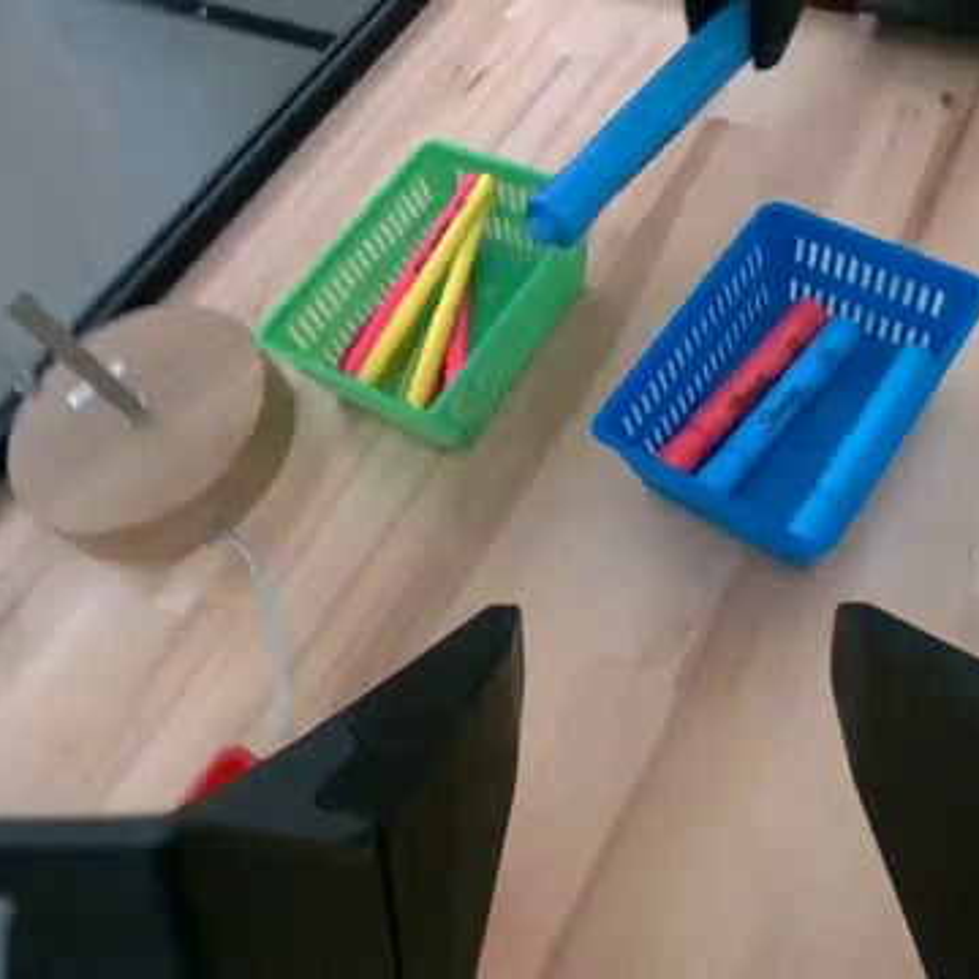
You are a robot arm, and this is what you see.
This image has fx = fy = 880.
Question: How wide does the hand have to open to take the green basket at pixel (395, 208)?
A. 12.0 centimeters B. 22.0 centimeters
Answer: A

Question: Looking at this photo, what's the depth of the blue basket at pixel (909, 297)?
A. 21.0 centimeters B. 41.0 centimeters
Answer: B

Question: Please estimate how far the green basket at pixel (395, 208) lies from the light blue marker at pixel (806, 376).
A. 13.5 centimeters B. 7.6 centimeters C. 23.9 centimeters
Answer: C

